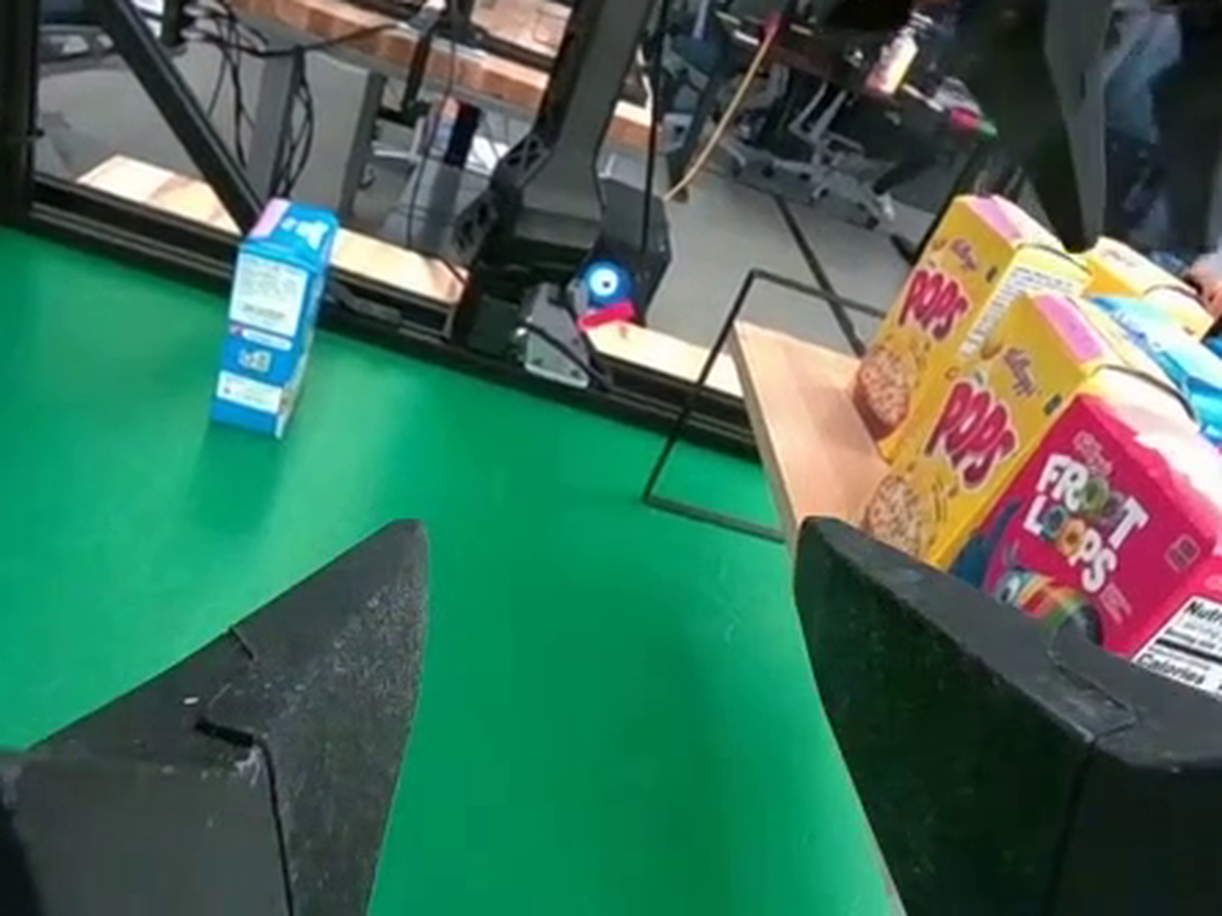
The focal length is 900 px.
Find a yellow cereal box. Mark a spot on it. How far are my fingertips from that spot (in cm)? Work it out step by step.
Where the fingertips would meet: at (633, 567), depth ≈ 10.9 cm
Yellow cereal box: at (1055, 354), depth ≈ 29.1 cm
Forward = object depth − fingertip depth = 29.1 − 10.9 = 18.2 cm
Right of the fingertips ≈ 15.5 cm
Down from the fingertips ≈ -3.8 cm
Total distance = √(forward² + right² + down²) = √(18.2² + 15.5² + (-3.8)²) = 24.2 cm
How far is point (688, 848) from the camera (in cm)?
40.5
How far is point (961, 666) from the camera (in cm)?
7.3
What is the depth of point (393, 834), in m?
0.364
